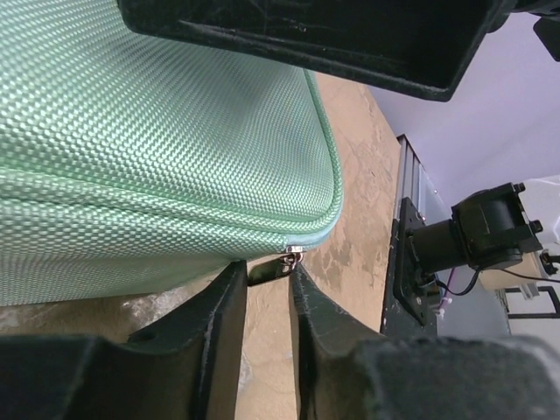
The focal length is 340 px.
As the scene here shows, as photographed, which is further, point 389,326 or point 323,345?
point 389,326

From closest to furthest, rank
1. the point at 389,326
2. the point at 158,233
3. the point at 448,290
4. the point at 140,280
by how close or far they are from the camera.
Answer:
the point at 158,233
the point at 140,280
the point at 389,326
the point at 448,290

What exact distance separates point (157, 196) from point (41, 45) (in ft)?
0.13

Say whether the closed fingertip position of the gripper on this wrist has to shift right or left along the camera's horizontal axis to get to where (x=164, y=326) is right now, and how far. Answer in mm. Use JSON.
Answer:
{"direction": "left", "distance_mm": 20}

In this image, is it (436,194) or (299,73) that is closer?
(299,73)

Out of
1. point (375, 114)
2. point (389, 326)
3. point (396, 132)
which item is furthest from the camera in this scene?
point (396, 132)

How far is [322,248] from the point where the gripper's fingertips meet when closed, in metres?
0.17

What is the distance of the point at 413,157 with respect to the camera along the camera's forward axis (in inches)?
27.23

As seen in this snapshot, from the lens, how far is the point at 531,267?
0.70 meters

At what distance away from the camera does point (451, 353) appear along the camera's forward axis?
0.108 ft

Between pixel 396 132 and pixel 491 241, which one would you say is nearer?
pixel 491 241

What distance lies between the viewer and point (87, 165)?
0.07 m

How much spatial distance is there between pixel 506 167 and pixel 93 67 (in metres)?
0.76

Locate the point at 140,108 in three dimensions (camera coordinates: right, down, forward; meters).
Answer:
(-0.037, -0.026, 0.085)

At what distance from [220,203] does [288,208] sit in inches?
1.17

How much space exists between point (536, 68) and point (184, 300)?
665mm

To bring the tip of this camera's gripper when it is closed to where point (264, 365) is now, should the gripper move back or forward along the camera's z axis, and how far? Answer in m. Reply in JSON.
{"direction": "forward", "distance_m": 0.066}

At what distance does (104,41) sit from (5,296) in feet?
0.29

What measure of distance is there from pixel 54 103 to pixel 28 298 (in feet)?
0.28

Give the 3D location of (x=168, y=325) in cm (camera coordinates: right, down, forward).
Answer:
(-2.8, 2.6, 8.0)

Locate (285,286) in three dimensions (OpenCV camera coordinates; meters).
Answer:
(0.000, 0.055, 0.255)

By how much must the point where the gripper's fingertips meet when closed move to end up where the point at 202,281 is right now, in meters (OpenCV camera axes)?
(-0.040, 0.016, 0.051)

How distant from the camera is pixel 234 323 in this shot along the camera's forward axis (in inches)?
3.66

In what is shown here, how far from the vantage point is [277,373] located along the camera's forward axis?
0.724 ft

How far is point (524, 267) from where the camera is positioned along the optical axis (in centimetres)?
70.0

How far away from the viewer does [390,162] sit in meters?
0.57

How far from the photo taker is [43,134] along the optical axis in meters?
0.07
